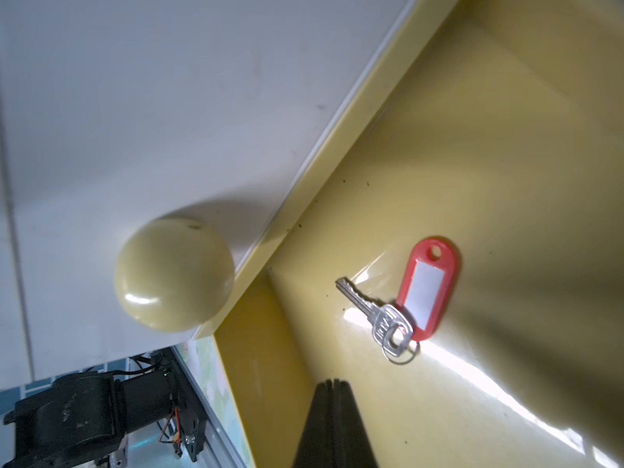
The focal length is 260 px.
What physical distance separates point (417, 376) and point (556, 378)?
0.06 m

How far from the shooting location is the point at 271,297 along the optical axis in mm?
200

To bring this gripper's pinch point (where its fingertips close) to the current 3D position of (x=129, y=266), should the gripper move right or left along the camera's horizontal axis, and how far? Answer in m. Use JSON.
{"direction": "left", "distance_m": 0.050}

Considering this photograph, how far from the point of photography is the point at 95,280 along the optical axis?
8.1 centimetres

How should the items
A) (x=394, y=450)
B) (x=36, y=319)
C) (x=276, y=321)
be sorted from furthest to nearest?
(x=276, y=321) > (x=394, y=450) > (x=36, y=319)

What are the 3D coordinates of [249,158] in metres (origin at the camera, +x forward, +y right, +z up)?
(0.070, -0.016, 0.018)

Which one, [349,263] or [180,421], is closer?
[349,263]

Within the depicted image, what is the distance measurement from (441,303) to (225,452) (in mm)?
297

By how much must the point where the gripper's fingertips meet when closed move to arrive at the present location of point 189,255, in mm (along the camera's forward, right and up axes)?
(-25, -37, 48)

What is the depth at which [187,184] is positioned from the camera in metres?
0.07

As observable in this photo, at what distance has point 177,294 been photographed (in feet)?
0.22

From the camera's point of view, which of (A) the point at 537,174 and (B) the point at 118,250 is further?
(A) the point at 537,174

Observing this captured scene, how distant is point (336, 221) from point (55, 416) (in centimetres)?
39.2

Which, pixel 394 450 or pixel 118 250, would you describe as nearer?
pixel 118 250

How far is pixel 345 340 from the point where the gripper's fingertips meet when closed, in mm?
70

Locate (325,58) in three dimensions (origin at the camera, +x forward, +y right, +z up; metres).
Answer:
(0.059, 0.003, 0.036)

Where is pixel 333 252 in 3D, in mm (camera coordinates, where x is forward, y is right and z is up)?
(164, 14, -11)

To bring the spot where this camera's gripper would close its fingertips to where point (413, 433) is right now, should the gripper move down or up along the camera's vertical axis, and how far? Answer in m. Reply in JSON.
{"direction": "down", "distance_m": 0.042}

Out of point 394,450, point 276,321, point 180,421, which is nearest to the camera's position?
point 394,450

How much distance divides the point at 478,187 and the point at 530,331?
0.06 m

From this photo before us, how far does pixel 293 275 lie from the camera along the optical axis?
0.19 meters

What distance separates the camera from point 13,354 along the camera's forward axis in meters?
0.09

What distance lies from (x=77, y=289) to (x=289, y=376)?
5.09 inches

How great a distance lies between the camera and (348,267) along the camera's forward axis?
6.18 inches

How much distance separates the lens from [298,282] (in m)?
0.19

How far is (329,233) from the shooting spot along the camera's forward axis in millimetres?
165

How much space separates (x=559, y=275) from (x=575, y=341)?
0.02 metres
